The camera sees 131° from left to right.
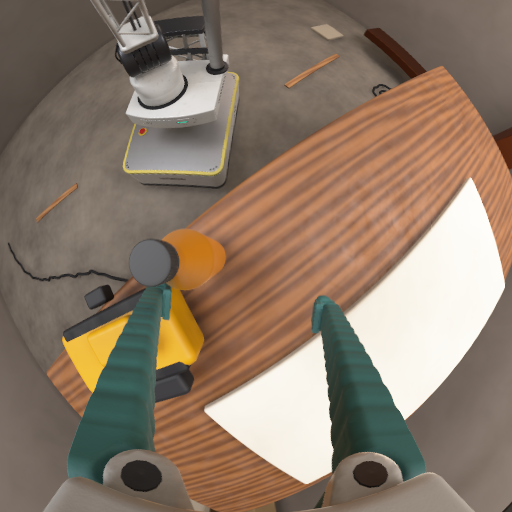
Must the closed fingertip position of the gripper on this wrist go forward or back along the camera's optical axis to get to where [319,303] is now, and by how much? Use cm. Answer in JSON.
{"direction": "back", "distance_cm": 3.2}

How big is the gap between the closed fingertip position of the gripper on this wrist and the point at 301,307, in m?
0.182

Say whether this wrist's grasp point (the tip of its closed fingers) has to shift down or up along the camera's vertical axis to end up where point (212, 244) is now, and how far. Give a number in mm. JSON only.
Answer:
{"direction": "up", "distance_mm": 81}

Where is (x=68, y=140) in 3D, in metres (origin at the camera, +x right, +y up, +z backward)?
(-1.442, 0.888, -1.132)

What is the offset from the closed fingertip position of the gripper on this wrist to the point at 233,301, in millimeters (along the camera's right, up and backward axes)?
(-25, -21, -132)

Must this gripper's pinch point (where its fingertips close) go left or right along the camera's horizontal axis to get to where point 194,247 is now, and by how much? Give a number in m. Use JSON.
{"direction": "left", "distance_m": 0.041}

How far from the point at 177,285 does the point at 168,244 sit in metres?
0.075

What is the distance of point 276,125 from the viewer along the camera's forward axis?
4.040 ft

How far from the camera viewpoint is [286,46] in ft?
4.038

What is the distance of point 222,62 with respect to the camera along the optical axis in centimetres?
61.9

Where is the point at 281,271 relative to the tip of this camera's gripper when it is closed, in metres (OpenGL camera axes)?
(0.068, 0.037, -0.137)

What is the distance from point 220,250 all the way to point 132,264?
0.195 m

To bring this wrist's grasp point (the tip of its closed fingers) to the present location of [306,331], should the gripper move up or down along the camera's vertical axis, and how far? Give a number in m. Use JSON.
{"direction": "down", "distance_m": 0.089}

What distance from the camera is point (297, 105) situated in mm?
1239

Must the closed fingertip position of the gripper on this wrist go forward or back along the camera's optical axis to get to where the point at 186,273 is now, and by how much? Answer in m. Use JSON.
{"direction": "back", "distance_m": 0.094}

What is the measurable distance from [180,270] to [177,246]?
2.2 centimetres

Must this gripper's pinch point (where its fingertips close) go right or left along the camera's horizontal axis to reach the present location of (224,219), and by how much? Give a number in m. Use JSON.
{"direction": "left", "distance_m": 0.042}

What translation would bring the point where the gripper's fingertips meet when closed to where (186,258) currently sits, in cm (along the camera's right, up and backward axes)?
(-4.4, 6.5, 10.0)

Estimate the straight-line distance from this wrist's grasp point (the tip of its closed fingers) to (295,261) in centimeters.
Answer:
17.8

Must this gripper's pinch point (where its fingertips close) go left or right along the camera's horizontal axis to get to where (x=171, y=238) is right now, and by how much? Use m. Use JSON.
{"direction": "left", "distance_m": 0.065}
